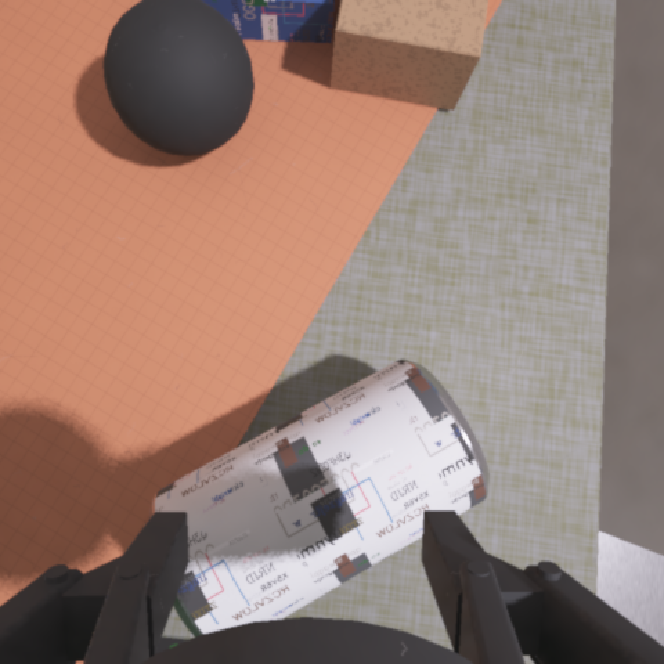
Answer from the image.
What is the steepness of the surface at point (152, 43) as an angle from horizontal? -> approximately 12°
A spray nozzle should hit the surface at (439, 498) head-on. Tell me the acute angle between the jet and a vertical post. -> approximately 33°
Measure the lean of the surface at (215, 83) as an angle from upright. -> approximately 40°
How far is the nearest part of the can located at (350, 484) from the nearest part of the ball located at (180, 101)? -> approximately 0.13 meters
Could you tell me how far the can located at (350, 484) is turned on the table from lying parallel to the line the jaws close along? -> approximately 28°
